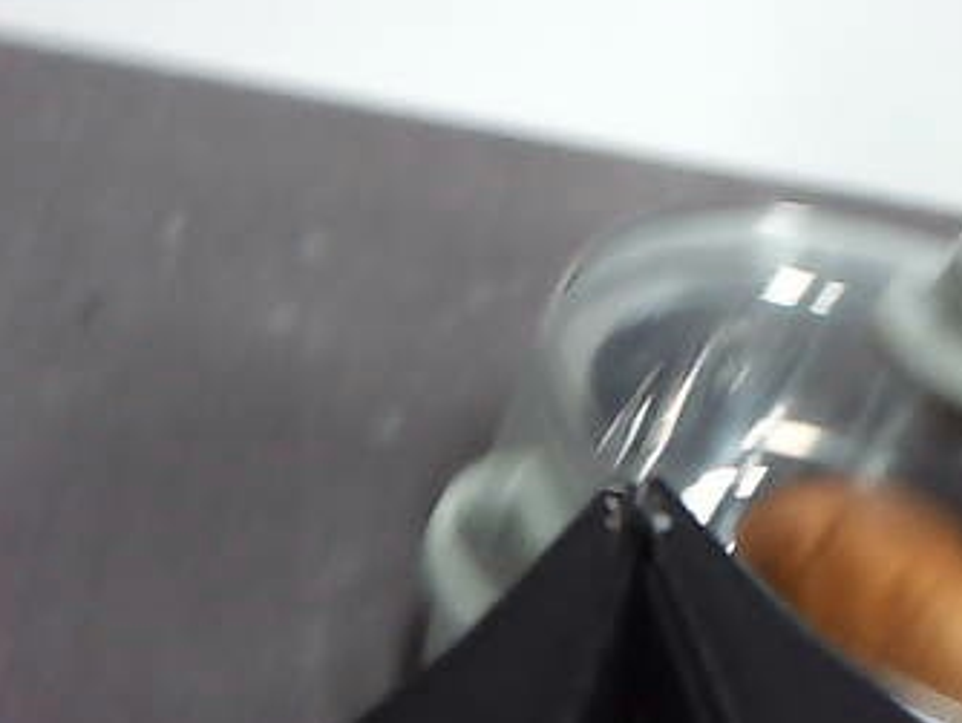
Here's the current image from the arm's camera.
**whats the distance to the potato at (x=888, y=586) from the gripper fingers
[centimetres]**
25 centimetres

